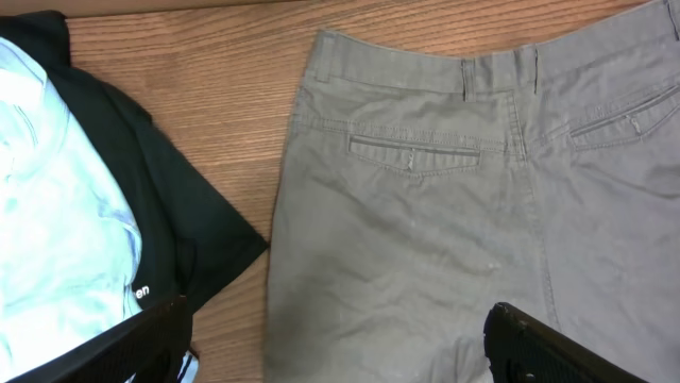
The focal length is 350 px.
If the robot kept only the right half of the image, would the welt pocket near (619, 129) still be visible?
yes
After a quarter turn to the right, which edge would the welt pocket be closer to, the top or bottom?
bottom
